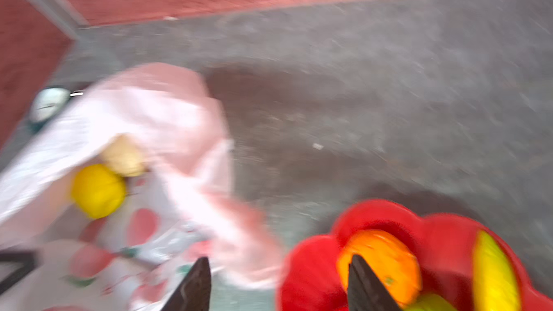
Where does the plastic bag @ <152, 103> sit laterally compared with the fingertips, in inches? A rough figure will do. 4 in to the left to line up with the plastic bag @ <152, 103>.
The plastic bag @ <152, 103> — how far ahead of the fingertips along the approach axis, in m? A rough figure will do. Roughly 0.17 m ahead of the tips.
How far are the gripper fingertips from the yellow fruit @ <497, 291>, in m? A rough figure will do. I'd put it at 0.23 m.
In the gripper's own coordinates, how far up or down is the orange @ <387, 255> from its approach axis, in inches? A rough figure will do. The gripper's vertical error to the orange @ <387, 255>, expressed in its own frame, is 5 in down.
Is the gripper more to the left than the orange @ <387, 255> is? Yes.
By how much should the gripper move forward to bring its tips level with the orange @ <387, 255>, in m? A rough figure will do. 0.10 m.
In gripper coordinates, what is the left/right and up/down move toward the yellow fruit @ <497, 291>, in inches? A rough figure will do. The in-plane displacement from the gripper axis to the yellow fruit @ <497, 291> amounts to 7 in to the right and 5 in down.
